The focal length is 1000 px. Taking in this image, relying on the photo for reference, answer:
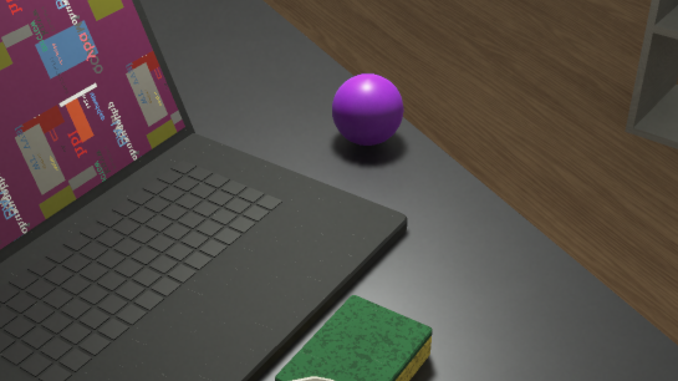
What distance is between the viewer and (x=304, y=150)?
93.9 centimetres

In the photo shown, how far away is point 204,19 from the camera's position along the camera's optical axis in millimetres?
1170

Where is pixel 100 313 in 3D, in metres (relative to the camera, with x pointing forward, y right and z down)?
(0.728, -0.175, 0.090)

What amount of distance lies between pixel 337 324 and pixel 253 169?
8.89 inches

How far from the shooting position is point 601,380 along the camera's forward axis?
70.5 cm

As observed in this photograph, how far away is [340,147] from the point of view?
3.095 ft

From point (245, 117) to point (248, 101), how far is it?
0.106 feet

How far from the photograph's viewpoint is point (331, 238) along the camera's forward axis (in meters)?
0.809

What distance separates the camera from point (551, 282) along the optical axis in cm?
79.0

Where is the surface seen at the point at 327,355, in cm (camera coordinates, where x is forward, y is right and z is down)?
(68.2, -0.8, 11.1)

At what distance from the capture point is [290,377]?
66.3cm

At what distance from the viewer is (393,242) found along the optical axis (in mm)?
822

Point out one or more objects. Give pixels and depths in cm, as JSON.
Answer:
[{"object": "ball", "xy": [367, 110], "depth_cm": 90.2}, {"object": "sponge", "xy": [363, 354], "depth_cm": 68.3}, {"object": "laptop", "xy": [46, 206], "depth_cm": 80.8}]
